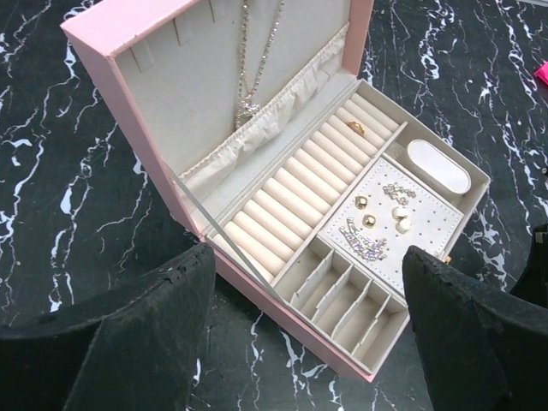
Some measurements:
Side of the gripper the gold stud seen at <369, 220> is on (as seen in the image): right
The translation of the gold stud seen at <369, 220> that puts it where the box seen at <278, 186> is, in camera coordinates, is 80 mm left, 30 mm up and 2 mm forward.
